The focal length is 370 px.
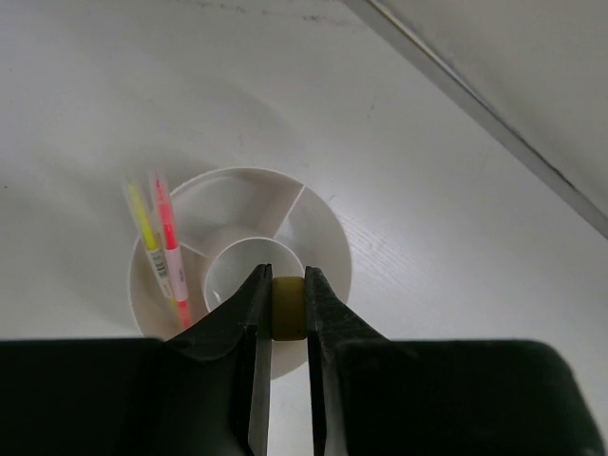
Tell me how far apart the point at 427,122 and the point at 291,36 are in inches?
6.36

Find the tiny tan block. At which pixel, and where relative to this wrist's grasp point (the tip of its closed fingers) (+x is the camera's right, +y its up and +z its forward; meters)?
[288,312], offset (0.000, -0.010, -0.026)

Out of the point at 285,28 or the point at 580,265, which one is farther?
the point at 580,265

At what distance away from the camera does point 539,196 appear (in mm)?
442

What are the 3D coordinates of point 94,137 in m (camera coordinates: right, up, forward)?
(-0.168, 0.076, 0.291)

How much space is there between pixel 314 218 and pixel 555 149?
0.34 meters

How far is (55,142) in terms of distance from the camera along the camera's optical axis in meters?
0.28

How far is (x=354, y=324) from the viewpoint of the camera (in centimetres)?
8.7

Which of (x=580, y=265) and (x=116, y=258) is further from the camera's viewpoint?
(x=580, y=265)

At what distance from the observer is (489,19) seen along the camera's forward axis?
319 mm

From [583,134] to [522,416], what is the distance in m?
0.46

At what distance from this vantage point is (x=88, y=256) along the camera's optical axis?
0.30 m

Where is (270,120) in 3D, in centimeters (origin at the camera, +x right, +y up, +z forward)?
(-3.3, 10.1, 33.3)

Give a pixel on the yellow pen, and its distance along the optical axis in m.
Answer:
[142, 220], 0.210 m

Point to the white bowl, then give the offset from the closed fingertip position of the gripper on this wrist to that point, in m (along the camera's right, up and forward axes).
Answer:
[323,233], offset (0.018, 0.016, 0.124)

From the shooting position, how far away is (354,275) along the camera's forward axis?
374mm

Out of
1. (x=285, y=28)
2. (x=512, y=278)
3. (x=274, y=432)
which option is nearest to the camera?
(x=285, y=28)

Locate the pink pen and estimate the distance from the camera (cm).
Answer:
[167,239], 21.6 cm

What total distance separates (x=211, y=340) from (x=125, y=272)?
0.27 m

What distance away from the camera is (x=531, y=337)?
1.505 feet

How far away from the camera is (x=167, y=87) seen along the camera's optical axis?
0.30m
